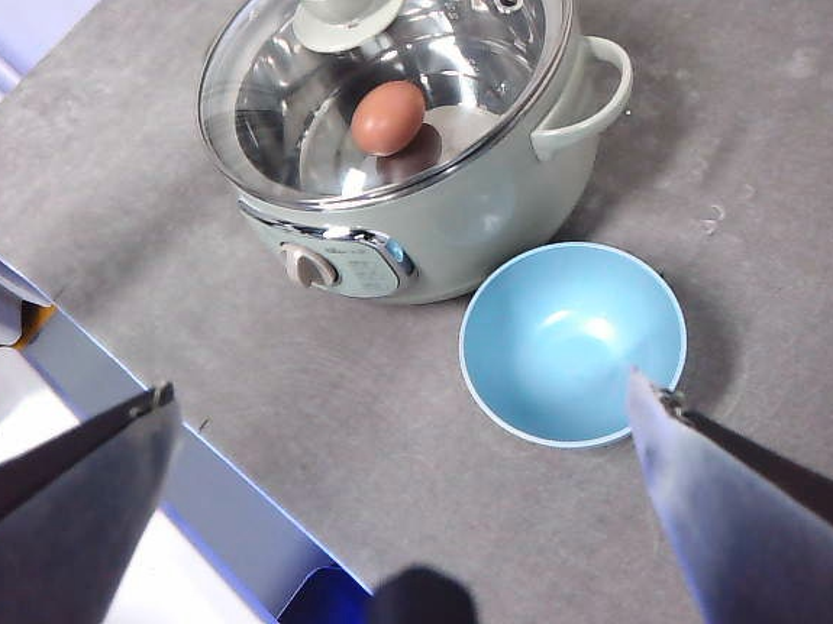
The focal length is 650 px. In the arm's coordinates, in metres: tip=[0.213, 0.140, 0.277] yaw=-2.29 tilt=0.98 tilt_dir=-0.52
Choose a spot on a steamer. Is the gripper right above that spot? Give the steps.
Steamer: at (428, 204)
Going straight down, the gripper lands at: (547, 590)
Error right in the image ≈ -0.031 m
Error up in the image ≈ 0.169 m
Image right, in the arm's axes = (cos(yaw), sin(yaw)) = (cos(-2.29), sin(-2.29)) = (-0.659, -0.752)
Image up, in the arm's axes = (-sin(yaw), cos(yaw)) = (0.752, -0.659)
Move = error right × image right + error up × image up = -0.031 × (-0.659, -0.752) + 0.169 × (0.752, -0.659) = (0.148, -0.088) m
Target = tip + move = (0.213, 0.140) + (0.148, -0.088) = (0.361, 0.052) m
Distance to move = √(0.148² + (-0.088)²) = 0.172 m
Lined up (within 0.02 m)? 0.172 ≥ 0.02, so no
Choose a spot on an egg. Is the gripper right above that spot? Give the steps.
Egg: at (387, 116)
Going straight down, the gripper lands at: (547, 590)
Error right in the image ≈ -0.065 m
Error up in the image ≈ 0.275 m
Image right, in the arm's axes = (cos(yaw), sin(yaw)) = (cos(-2.29), sin(-2.29)) = (-0.659, -0.752)
Image up, in the arm's axes = (-sin(yaw), cos(yaw)) = (0.752, -0.659)
Move = error right × image right + error up × image up = -0.065 × (-0.659, -0.752) + 0.275 × (0.752, -0.659) = (0.250, -0.132) m
Target = tip + move = (0.213, 0.140) + (0.250, -0.132) = (0.463, 0.008) m
Distance to move = √(0.250² + (-0.132)²) = 0.283 m
Lined up (within 0.02 m)? 0.283 ≥ 0.02, so no
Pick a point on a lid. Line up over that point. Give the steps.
Lid: at (486, 32)
Going straight down, the gripper lands at: (547, 590)
Error right in the image ≈ 0.004 m
Error up in the image ≈ 0.338 m
Image right, in the arm's axes = (cos(yaw), sin(yaw)) = (cos(-2.29), sin(-2.29)) = (-0.659, -0.752)
Image up, in the arm's axes = (-sin(yaw), cos(yaw)) = (0.752, -0.659)
Move = error right × image right + error up × image up = 0.004 × (-0.659, -0.752) + 0.338 × (0.752, -0.659) = (0.252, -0.226) m
Target = tip + move = (0.213, 0.140) + (0.252, -0.226) = (0.465, -0.086) m
Distance to move = √(0.252² + (-0.226)²) = 0.338 m
Lined up to begin with (within 0.02 m)? 0.338 ≥ 0.02, so no
